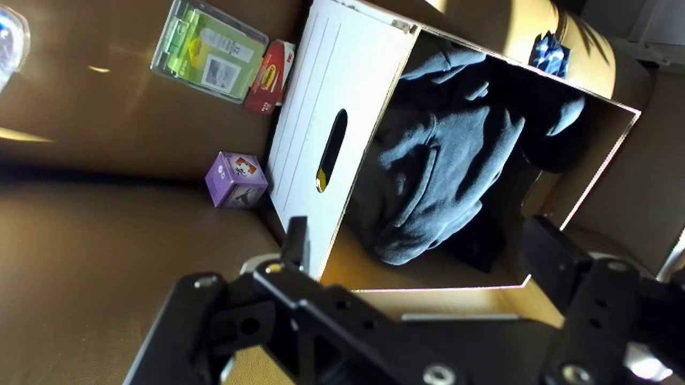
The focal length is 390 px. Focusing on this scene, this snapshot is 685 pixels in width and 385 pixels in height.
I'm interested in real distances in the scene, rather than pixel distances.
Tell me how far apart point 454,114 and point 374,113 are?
164mm

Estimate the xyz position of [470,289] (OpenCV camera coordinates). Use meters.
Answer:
(0.200, 0.153, 0.628)

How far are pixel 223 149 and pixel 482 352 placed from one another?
558mm

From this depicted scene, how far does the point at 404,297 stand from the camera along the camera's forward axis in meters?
0.547

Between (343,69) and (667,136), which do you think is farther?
(667,136)

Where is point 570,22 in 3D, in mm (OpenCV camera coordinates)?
(315, -240, 548)

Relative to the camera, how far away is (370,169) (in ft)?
1.586

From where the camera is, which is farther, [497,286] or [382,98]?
[497,286]

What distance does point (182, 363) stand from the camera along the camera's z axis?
8.1cm

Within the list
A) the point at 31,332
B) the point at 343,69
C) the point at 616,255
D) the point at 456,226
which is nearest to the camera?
the point at 31,332

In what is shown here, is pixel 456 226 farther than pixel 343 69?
Yes

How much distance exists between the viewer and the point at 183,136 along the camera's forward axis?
0.543m

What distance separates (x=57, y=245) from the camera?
0.412 m

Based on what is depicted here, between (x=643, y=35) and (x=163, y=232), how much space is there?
66.01 inches

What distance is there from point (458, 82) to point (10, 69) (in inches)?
19.54

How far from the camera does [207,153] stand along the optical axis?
58.2cm

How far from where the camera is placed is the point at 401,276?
555 millimetres

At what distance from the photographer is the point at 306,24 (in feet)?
1.735

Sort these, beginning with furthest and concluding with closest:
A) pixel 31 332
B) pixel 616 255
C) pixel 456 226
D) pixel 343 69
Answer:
1. pixel 616 255
2. pixel 456 226
3. pixel 343 69
4. pixel 31 332

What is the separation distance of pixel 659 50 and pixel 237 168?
1515mm

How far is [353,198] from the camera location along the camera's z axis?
1.686 feet

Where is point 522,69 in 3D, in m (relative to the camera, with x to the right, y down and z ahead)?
(0.236, -0.166, 0.524)

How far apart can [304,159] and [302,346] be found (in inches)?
16.58
